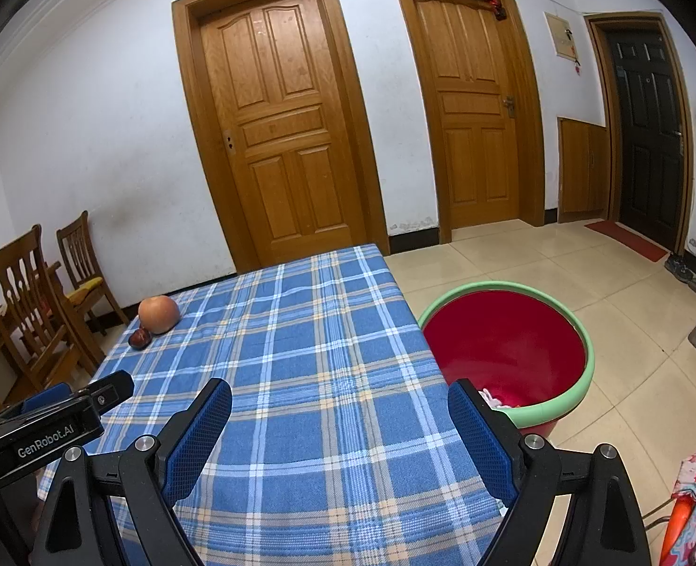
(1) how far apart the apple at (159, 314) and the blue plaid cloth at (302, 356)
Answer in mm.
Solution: 281 mm.
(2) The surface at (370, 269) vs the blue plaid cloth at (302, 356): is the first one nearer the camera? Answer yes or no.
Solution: No.
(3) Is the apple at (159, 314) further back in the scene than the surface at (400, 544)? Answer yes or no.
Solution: Yes.
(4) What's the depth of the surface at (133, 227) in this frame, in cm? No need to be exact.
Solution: 149 cm.
